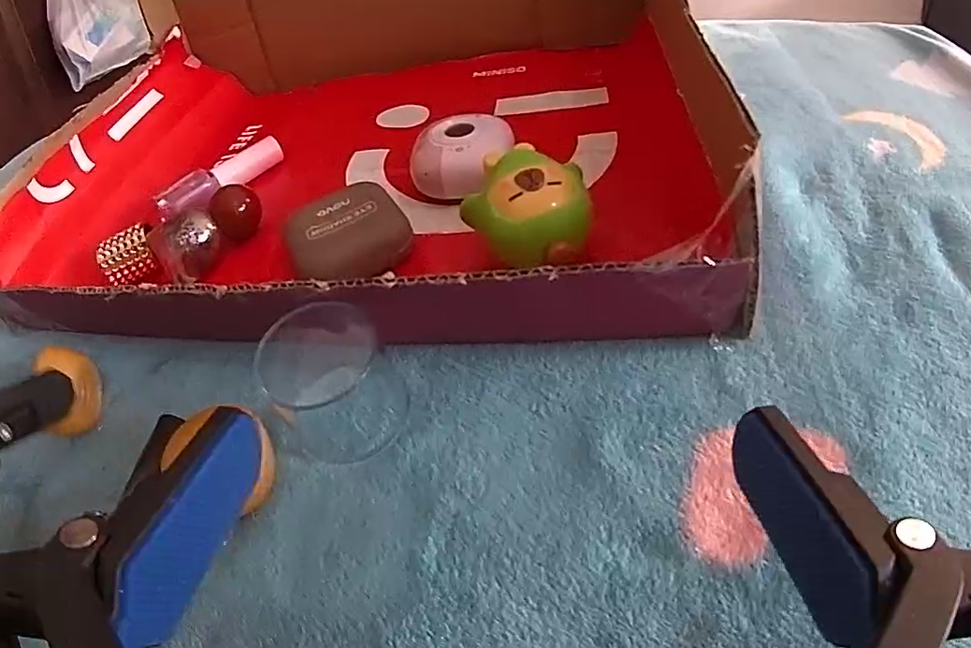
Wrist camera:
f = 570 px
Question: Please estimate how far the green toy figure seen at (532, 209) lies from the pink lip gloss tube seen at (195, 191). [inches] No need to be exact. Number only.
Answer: 7

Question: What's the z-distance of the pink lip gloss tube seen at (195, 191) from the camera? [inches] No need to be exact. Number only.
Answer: 10

